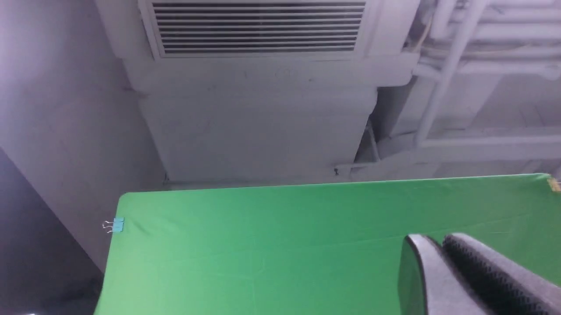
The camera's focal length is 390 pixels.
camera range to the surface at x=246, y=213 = 0.642 m
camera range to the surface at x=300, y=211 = 0.654 m
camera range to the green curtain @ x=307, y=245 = 0.622 m
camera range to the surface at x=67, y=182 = 0.925 m
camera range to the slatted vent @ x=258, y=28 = 0.944 m
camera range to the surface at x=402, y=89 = 1.201 m
